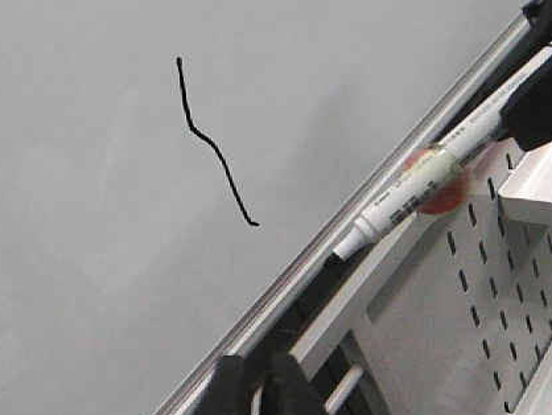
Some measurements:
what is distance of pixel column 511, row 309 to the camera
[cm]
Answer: 64.8 cm
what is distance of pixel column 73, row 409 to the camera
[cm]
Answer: 29.6 cm
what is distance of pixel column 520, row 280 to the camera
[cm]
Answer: 65.7 cm
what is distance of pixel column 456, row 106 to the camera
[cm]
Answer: 51.2 cm
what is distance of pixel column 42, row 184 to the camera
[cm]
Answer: 27.8 cm
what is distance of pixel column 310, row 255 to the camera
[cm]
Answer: 40.7 cm
